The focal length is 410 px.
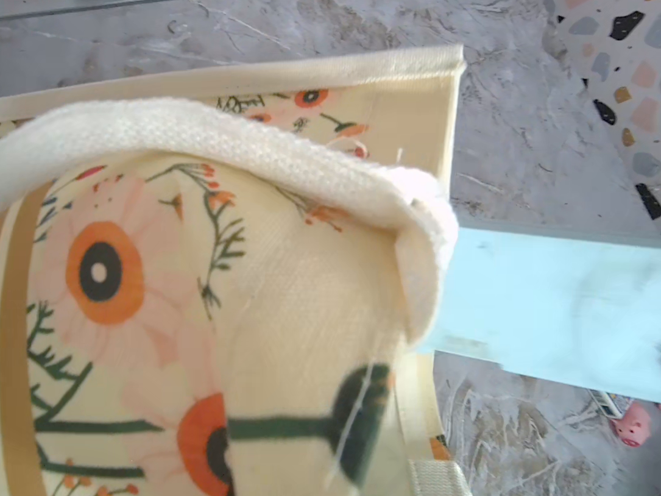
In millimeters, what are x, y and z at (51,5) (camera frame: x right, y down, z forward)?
(-278, -227, 368)

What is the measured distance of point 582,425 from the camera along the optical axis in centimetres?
53.3

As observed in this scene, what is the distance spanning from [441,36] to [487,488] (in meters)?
0.52

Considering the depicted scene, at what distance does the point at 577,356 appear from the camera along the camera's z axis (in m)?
0.19

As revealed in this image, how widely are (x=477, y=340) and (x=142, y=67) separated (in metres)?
0.38

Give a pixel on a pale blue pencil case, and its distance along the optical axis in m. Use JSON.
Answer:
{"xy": [582, 304], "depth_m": 0.189}

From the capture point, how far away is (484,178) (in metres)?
0.55

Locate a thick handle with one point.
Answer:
[176, 130]

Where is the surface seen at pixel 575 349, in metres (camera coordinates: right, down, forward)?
(0.102, 0.040, 0.191)

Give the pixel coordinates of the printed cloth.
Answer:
(139,304)

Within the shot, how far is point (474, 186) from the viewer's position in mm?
541

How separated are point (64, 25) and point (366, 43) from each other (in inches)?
13.43

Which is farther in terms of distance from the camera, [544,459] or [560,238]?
[544,459]

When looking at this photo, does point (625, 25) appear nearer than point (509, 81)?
No

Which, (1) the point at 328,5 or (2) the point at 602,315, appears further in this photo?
(1) the point at 328,5

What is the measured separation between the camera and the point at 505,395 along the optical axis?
1.625 feet

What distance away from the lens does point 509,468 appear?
18.73 inches

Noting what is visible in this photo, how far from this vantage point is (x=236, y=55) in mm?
438

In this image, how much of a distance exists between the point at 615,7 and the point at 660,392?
0.70m

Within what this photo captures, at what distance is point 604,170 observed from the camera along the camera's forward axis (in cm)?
65.6
